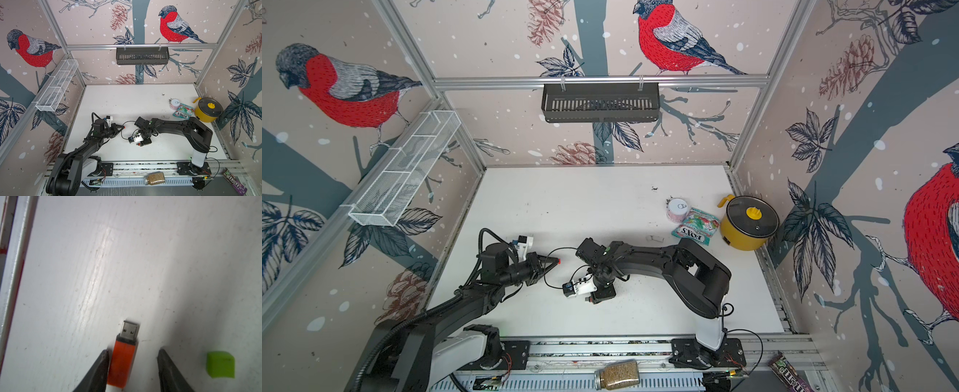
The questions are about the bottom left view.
The orange usb drive at <123, 362> is how far from the camera, in centimetres?
9.2
Please report the distance between the lens and pixel <44, 294>. Use centimetres.
9.7
Please estimate how far the green cap at <220, 364> lies from pixel <200, 210>. Use centimetres.
11.5
The green cap at <220, 364> is how far from the camera, in centimetres?
8.7
How far away does pixel <227, 214> sit from the point where this was shot, in centimetres?
8.4
